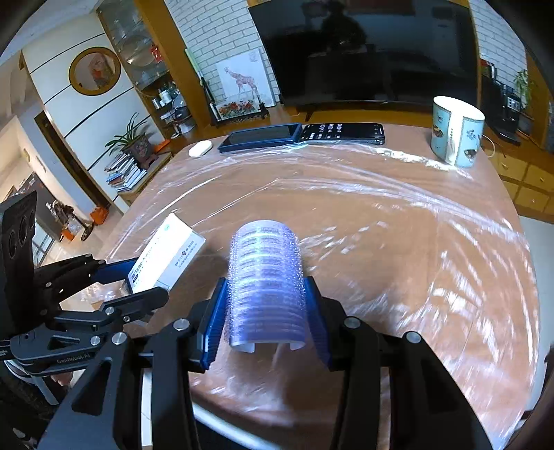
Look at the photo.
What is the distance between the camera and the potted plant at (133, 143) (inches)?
54.4 inches

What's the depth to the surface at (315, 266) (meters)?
0.192 meters

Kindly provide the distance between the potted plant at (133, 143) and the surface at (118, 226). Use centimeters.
144.9 centimeters

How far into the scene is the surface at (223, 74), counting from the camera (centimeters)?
139.0 centimeters

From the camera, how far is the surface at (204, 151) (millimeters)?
441 millimeters

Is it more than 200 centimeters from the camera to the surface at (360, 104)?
nope

